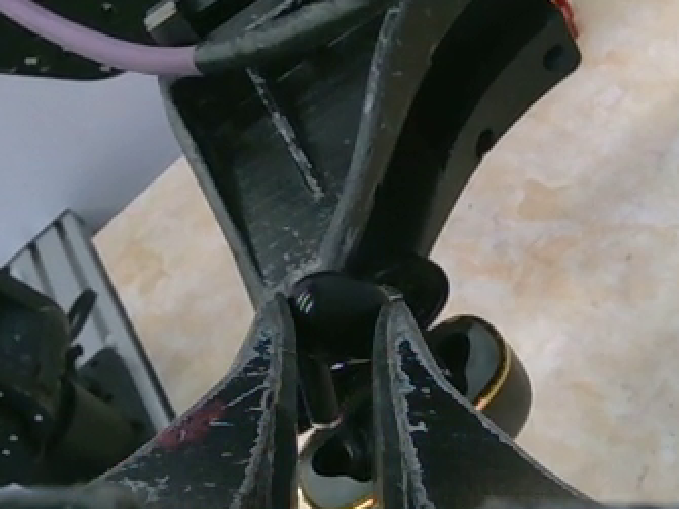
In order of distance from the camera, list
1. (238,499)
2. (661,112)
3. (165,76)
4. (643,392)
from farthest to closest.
(661,112), (643,392), (165,76), (238,499)

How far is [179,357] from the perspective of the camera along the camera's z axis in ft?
1.91

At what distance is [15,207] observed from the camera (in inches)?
30.11

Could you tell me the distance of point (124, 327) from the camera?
0.63 metres

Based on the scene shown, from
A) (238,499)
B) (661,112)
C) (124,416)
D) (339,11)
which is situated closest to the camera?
(238,499)

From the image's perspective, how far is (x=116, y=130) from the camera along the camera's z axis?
76.8cm

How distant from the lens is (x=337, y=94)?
0.21m

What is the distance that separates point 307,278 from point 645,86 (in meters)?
0.39

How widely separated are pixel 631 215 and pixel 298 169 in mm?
295

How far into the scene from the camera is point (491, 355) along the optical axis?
0.18m

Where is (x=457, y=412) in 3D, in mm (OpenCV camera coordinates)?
(13, 17, 99)

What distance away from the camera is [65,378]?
1.665 feet

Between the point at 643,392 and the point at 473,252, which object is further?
the point at 473,252

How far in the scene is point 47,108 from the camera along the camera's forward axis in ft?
2.40

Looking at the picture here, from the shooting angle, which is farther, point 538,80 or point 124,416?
point 124,416

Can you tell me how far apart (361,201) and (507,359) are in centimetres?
4.5

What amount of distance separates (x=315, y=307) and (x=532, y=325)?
0.30 metres

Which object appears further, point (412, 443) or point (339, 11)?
point (339, 11)

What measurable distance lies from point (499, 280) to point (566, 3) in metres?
0.22

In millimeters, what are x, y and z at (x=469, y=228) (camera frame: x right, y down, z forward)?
(75, -16, 507)

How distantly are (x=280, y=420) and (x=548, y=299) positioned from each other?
36.9cm

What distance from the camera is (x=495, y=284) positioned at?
0.47m

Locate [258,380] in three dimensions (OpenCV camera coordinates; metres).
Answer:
(-0.010, 0.015, 0.108)
